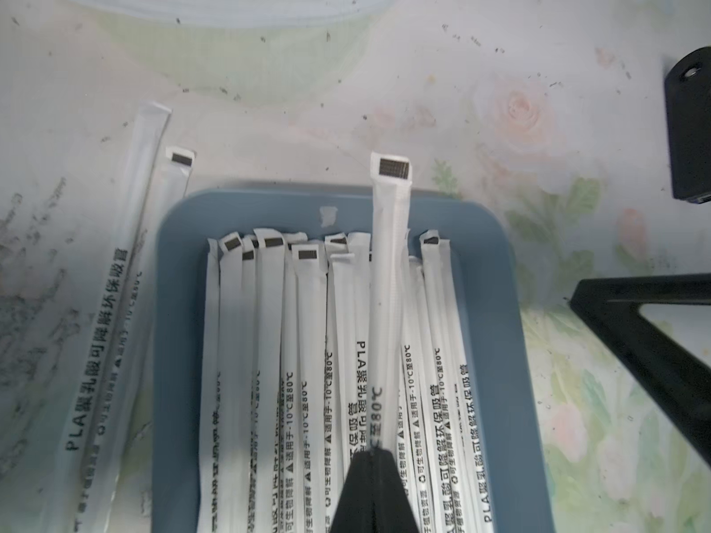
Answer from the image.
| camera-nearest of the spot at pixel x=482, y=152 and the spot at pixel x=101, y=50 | spot at pixel x=101, y=50 |
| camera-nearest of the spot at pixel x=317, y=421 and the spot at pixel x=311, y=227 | spot at pixel x=317, y=421 |
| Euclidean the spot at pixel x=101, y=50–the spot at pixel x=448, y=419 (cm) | 29 |
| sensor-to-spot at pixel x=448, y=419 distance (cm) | 18 |
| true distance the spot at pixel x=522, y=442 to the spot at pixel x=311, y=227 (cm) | 17 |
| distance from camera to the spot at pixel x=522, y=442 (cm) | 17 |
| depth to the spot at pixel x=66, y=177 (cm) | 17 |
